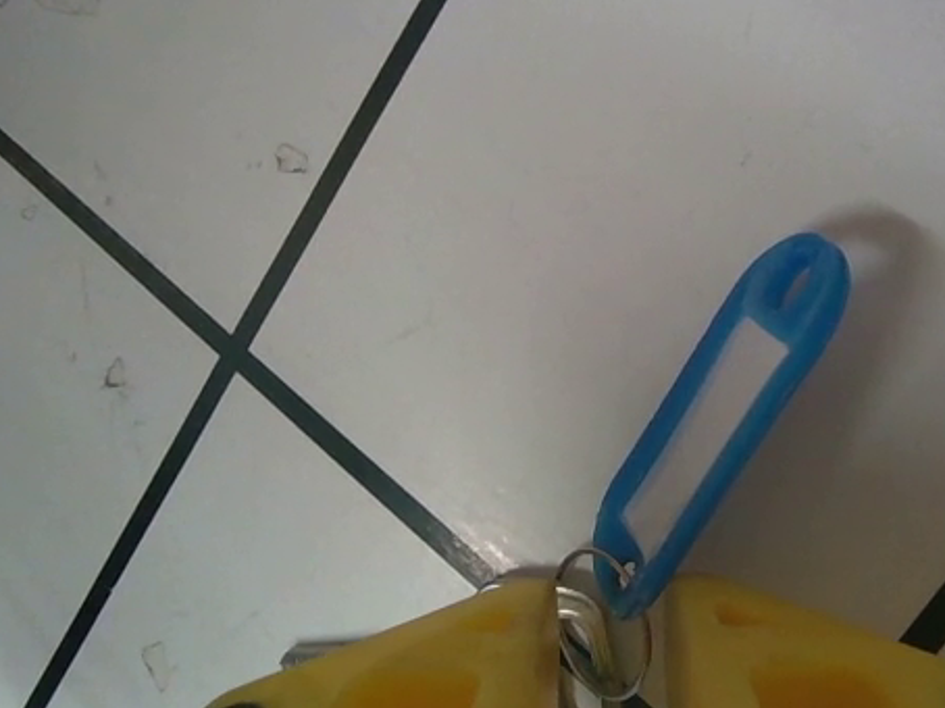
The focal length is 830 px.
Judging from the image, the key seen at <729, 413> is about 52 millimetres long.
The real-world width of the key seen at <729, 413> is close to 13 millimetres.
